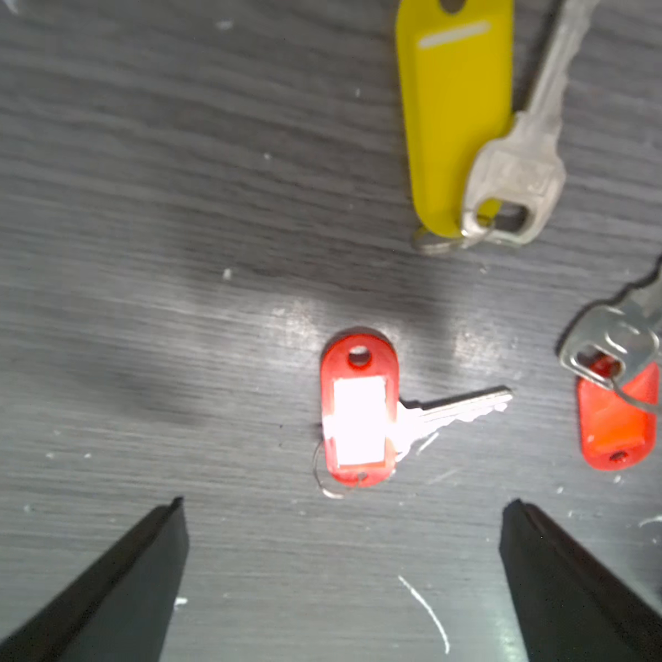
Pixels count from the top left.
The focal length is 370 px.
1. If pixel rows were numbered from the bottom of the photo upward, which of the red tag near x=358, y=366 or the yellow tag near x=454, y=49 would sit on a lower-numbered row?
the red tag
2. If an editor dragged the two together until they overlapped, respecting occlusion by depth, which of the yellow tag near x=454, y=49 or the red tag near x=358, y=366 would stay fully visible?
the yellow tag
